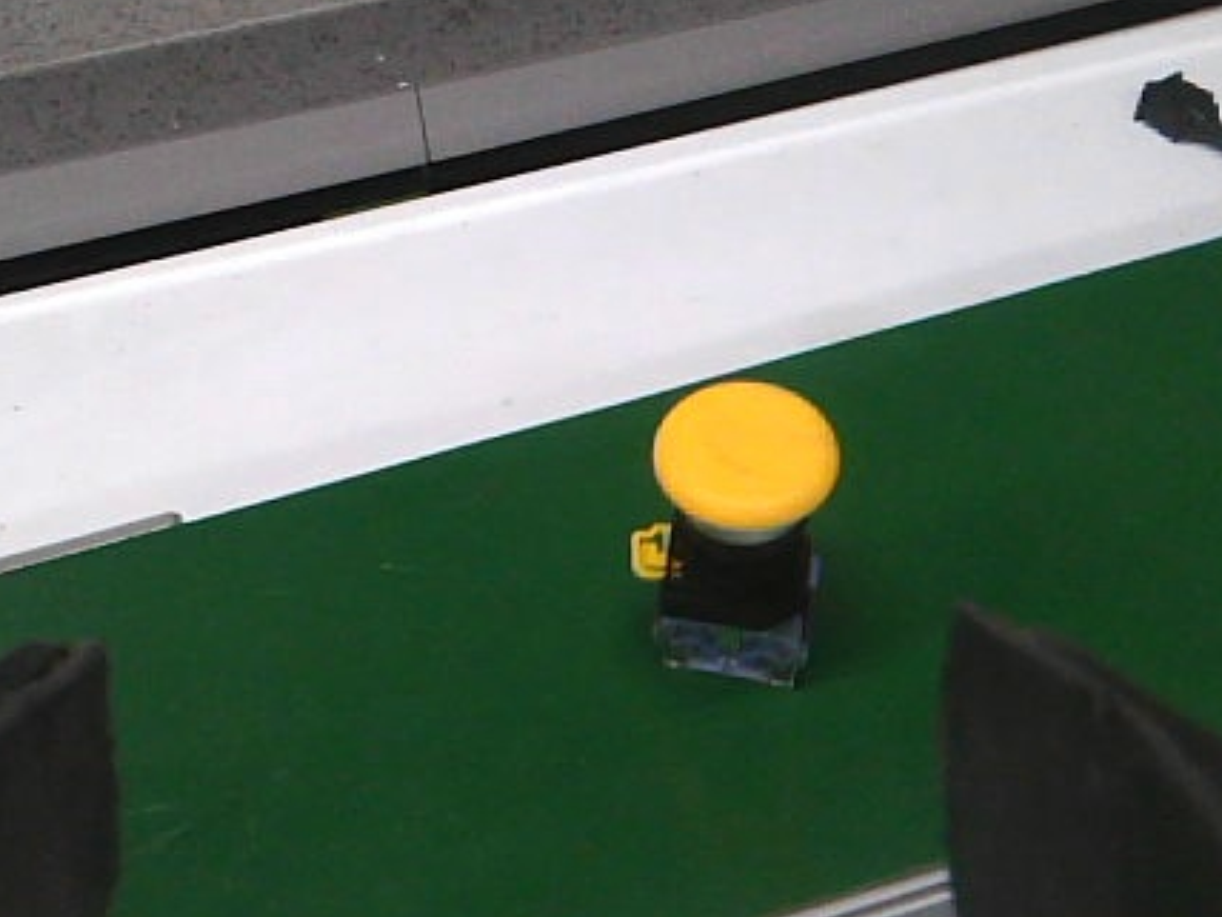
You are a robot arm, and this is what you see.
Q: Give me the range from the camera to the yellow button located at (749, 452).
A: approximately 28.9 cm
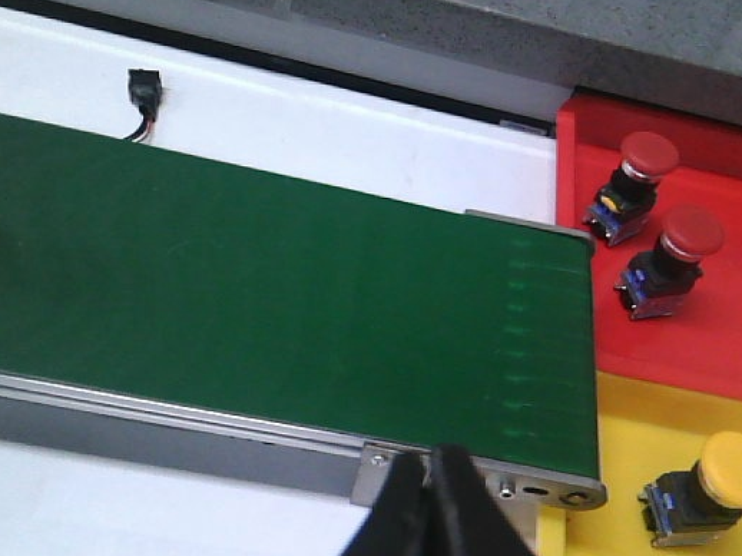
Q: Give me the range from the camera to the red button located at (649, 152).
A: approximately 45.0 cm
